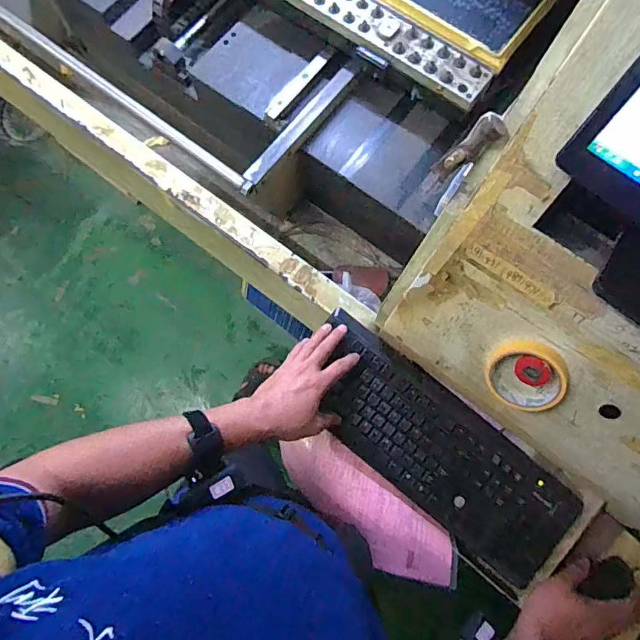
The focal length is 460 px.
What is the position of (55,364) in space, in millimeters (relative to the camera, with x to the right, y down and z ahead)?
(-967, 161, 1689)

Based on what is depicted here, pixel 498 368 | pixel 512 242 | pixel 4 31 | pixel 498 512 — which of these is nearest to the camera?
pixel 512 242

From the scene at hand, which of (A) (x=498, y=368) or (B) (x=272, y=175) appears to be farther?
(B) (x=272, y=175)

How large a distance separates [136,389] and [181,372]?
0.570 feet

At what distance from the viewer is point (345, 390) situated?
0.667 meters

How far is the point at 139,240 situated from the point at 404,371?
4.722 feet

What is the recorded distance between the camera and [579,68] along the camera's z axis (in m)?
0.406

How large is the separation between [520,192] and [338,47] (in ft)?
2.222

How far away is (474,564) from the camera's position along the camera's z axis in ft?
2.100

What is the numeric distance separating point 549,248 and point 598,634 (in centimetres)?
50.1

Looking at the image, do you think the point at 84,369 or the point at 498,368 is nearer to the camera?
the point at 498,368

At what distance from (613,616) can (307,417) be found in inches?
18.49

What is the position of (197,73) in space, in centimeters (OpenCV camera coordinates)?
(-26.1, -52.3, 98.3)

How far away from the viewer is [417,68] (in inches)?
33.23

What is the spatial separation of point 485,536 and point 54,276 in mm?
1731

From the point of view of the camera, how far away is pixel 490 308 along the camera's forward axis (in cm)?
55.7

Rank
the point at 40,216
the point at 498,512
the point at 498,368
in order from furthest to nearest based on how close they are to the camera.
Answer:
the point at 40,216 > the point at 498,512 > the point at 498,368

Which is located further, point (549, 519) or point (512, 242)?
point (549, 519)

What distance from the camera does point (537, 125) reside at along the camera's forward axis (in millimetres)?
442

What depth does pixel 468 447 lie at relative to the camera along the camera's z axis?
66.0 cm

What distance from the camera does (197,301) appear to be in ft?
5.580

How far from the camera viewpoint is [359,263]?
105.5 cm

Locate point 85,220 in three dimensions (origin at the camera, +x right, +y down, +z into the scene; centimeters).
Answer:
(-92.9, -39.7, 183.6)
